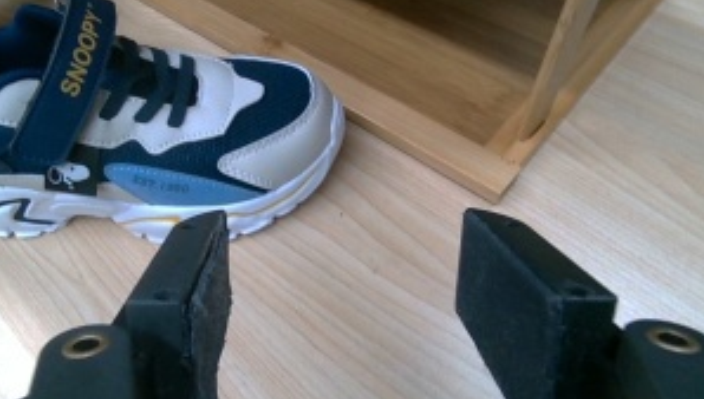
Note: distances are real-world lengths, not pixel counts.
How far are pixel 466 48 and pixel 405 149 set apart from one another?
81mm

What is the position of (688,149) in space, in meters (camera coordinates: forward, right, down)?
(0.270, 0.165, -0.024)

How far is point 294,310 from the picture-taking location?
233 millimetres

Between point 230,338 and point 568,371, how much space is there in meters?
0.177

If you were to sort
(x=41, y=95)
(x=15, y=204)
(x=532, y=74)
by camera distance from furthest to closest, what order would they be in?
(x=532, y=74) > (x=15, y=204) > (x=41, y=95)

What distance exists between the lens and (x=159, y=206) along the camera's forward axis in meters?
0.234

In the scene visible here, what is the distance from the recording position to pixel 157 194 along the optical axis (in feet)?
0.748

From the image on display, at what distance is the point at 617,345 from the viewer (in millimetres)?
74

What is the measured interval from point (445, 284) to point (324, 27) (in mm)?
183

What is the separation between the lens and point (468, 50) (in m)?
0.308

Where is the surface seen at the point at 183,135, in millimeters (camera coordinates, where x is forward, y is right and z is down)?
(223, -75, -28)

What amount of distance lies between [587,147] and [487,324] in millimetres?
208

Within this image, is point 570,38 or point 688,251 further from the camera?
point 688,251

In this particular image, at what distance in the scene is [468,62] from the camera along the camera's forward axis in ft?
0.994

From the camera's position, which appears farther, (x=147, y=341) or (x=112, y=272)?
(x=112, y=272)

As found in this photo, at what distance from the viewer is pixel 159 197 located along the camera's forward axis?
0.229 meters

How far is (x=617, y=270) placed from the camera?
0.238 metres

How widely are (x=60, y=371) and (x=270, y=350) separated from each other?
0.563 ft

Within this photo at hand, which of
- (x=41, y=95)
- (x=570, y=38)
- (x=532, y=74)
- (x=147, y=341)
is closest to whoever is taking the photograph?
(x=147, y=341)

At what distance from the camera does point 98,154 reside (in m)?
0.214

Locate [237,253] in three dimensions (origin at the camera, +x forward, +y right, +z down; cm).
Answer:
(24.9, -5.7, 2.7)

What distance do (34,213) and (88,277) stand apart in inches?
1.73
